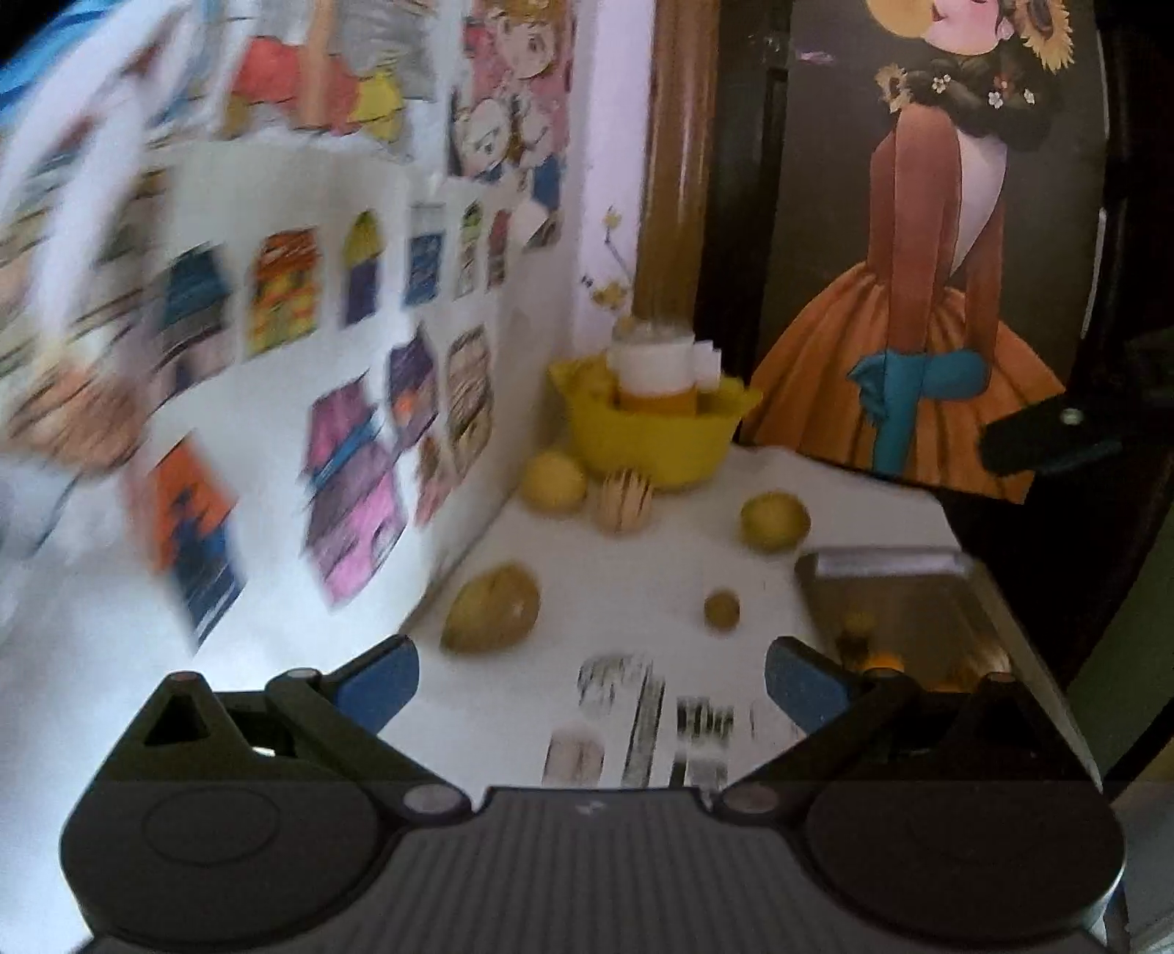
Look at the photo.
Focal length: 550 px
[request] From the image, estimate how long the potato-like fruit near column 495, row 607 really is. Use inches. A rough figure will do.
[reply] 3 inches
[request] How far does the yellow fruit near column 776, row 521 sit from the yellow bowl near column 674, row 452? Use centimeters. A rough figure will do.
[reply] 12 centimeters
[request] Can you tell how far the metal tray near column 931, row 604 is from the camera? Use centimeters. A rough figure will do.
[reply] 41 centimeters
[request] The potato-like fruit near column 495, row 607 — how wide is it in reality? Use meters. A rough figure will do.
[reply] 0.05 meters
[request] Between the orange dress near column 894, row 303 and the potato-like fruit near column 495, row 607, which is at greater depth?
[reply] The orange dress
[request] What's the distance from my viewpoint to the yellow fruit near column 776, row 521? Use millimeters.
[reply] 460 millimeters
